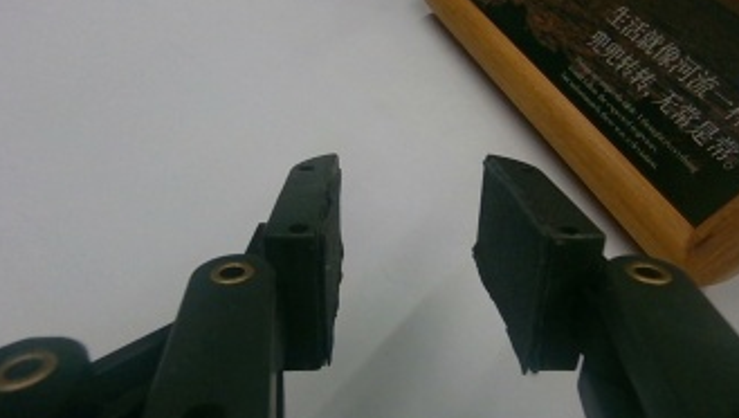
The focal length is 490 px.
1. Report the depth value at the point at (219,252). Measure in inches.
6.1 inches.
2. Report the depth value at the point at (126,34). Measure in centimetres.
22.2 centimetres.
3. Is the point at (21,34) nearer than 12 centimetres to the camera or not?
No.
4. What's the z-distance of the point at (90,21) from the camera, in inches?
9.0 inches.
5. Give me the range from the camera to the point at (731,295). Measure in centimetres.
15.4 centimetres.
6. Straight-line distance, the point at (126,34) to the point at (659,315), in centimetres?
23.5 centimetres.
